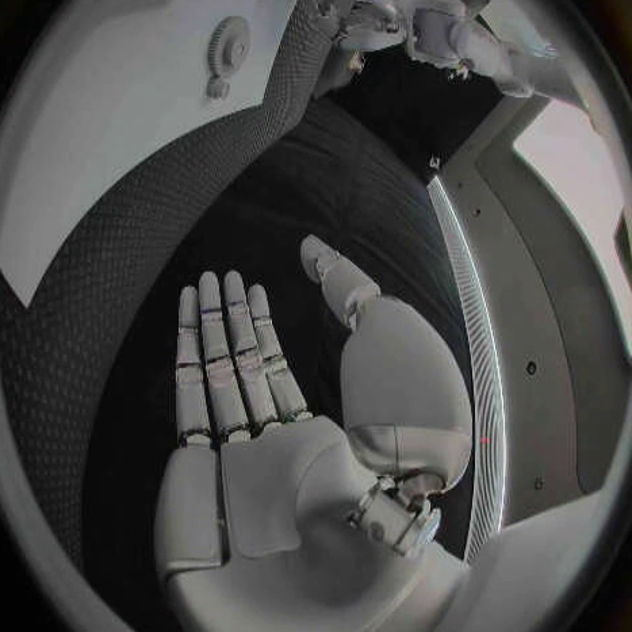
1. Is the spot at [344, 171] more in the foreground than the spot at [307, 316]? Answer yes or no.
no
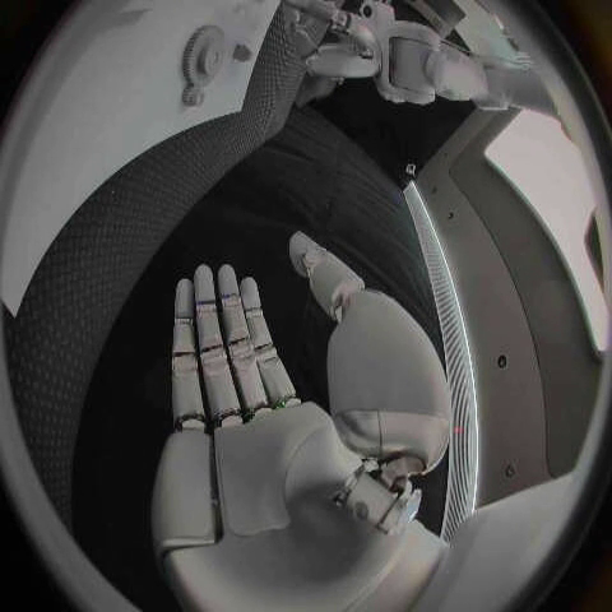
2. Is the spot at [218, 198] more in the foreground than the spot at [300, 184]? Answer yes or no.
yes
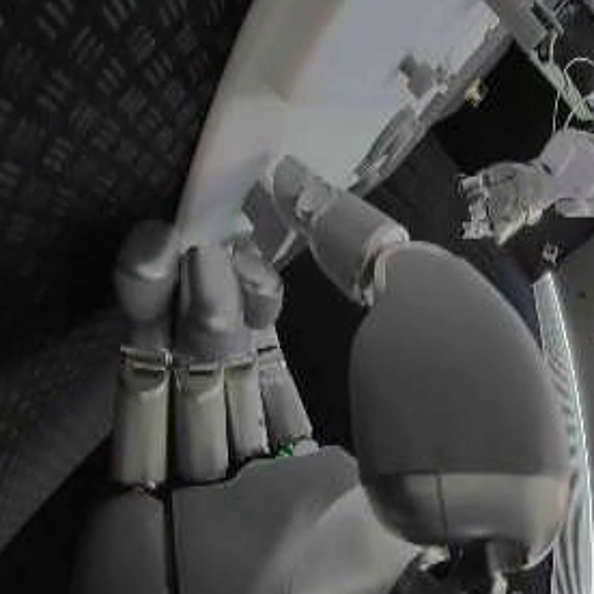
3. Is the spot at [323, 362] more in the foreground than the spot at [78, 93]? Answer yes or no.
no
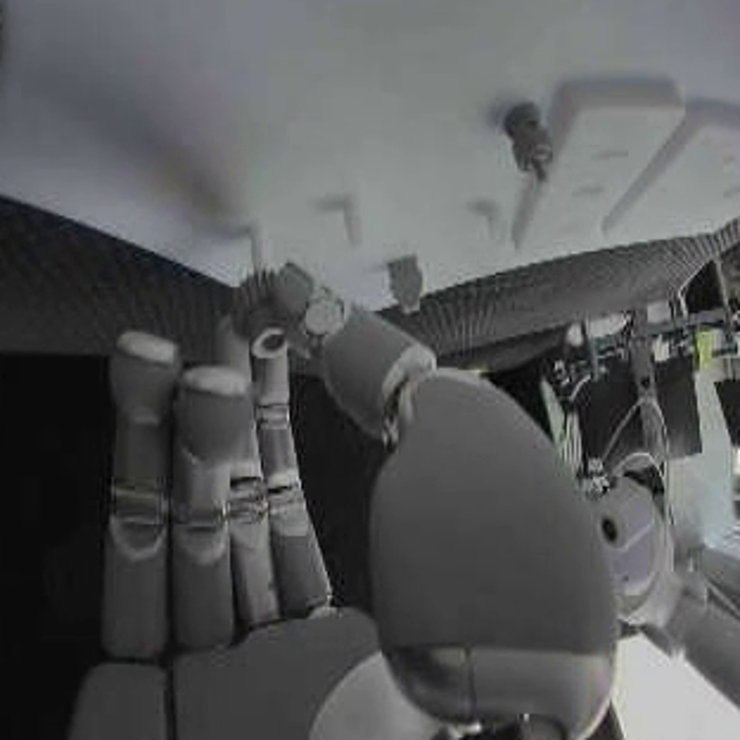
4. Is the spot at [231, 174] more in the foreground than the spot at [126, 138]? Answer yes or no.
no
